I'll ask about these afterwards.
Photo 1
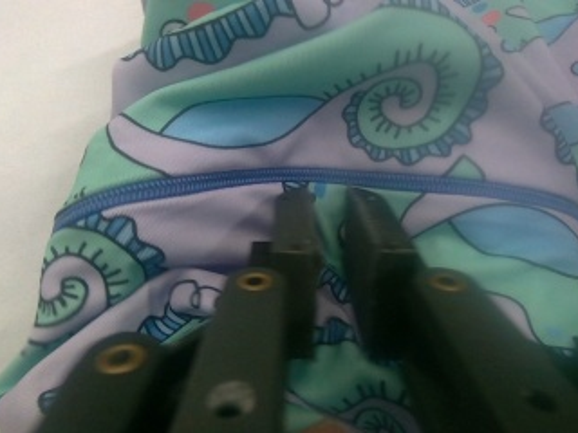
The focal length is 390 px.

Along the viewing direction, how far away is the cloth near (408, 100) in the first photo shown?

about 9.9 centimeters

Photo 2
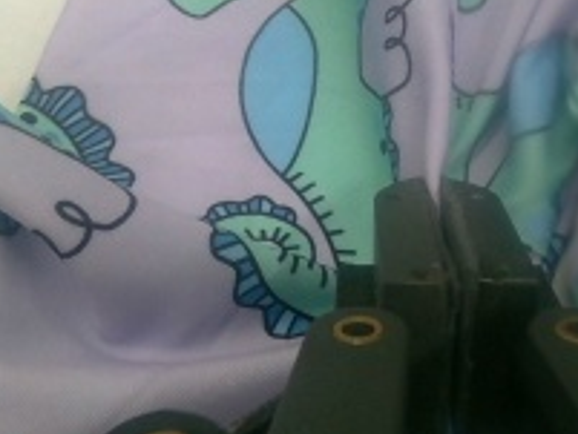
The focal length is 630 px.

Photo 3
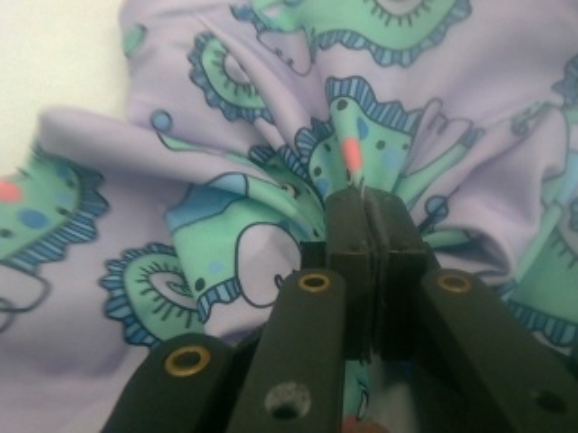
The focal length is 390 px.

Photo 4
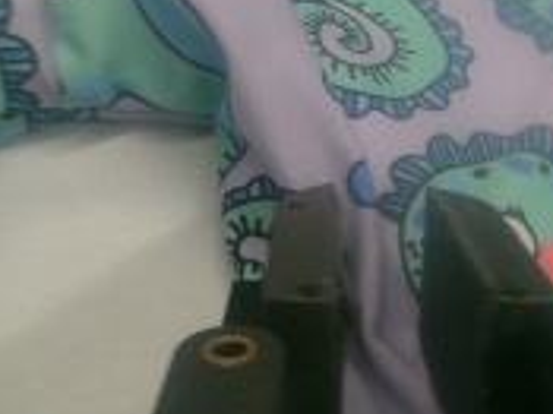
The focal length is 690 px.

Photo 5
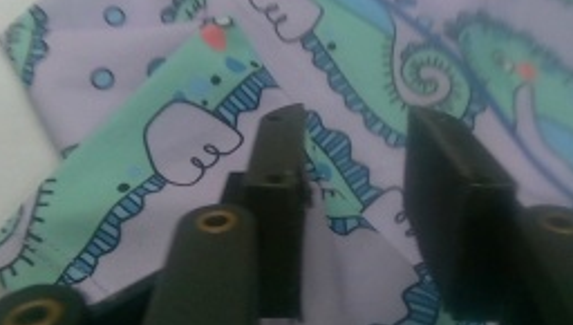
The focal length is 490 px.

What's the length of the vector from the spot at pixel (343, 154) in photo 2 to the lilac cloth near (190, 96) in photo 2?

about 3.0 centimeters

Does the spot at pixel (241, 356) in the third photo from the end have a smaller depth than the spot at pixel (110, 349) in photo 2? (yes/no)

yes

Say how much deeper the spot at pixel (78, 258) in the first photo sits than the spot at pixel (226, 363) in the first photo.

about 2.8 centimeters

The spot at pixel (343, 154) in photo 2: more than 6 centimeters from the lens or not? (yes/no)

yes

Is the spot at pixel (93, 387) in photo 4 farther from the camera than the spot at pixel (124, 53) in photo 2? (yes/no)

no

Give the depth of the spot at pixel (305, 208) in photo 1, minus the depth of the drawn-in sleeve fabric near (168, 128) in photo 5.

-4.5 centimeters

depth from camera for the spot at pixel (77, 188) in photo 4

about 11.4 centimeters

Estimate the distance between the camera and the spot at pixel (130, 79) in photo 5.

about 14.6 centimeters

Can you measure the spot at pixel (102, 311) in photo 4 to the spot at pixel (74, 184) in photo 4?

about 2.3 centimeters

